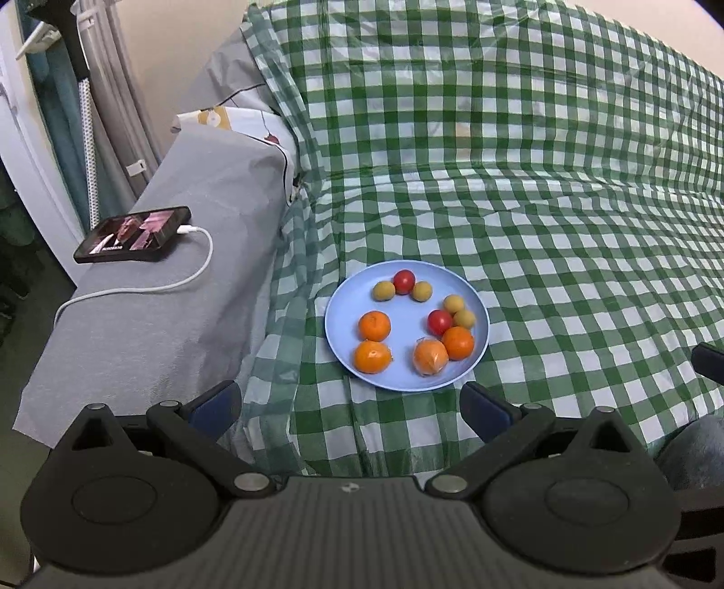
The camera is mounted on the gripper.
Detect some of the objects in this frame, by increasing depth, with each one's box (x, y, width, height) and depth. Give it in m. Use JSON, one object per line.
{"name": "gray fabric cover", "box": [14, 126, 272, 320], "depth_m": 0.231}
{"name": "black smartphone", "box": [74, 207, 117, 56], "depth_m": 0.294}
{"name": "white charging cable", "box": [53, 225, 160, 103], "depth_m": 0.298}
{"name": "orange tangerine", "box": [413, 338, 35, 38], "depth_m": 0.337}
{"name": "orange tangerine", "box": [354, 340, 38, 34], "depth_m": 0.348}
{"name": "orange tangerine", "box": [442, 326, 33, 34], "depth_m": 0.353}
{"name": "orange tangerine", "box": [358, 310, 33, 32], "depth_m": 0.377}
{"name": "red tomato", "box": [427, 309, 26, 28], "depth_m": 0.379}
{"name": "small green fruit", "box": [453, 309, 23, 20], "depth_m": 0.382}
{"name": "small green fruit", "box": [443, 294, 22, 21], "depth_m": 0.397}
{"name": "small green fruit", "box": [411, 281, 22, 21], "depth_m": 0.419}
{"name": "small green fruit", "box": [372, 281, 23, 20], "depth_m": 0.422}
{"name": "red tomato", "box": [392, 270, 23, 25], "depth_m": 0.425}
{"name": "light blue plate", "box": [325, 260, 164, 132], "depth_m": 0.426}
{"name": "gray fabric cover", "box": [179, 29, 101, 84], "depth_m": 0.518}
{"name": "green checkered tablecloth", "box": [239, 0, 485, 476], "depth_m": 0.617}

